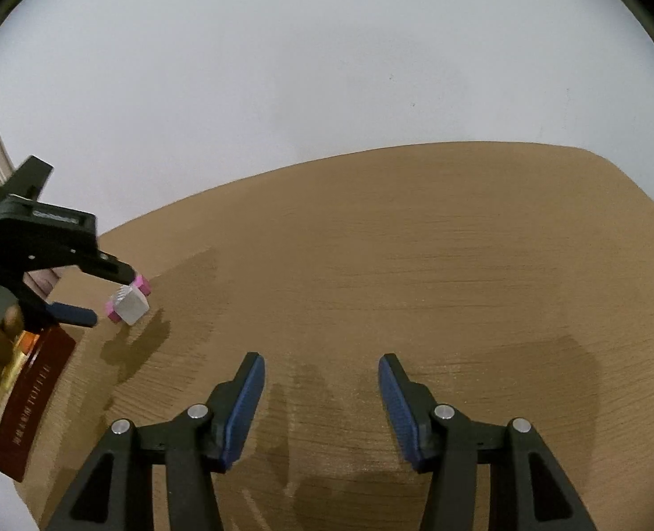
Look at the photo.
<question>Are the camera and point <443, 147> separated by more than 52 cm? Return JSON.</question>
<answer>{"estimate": false}</answer>
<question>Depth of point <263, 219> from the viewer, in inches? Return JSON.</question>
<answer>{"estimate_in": 12.2}</answer>
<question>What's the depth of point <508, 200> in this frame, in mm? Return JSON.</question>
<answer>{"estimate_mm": 228}</answer>
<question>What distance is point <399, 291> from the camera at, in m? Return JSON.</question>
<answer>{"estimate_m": 0.181}</answer>
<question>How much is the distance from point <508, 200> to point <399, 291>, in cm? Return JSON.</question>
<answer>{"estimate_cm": 16.7}</answer>
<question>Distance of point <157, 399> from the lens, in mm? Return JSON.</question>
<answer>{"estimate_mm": 155}</answer>
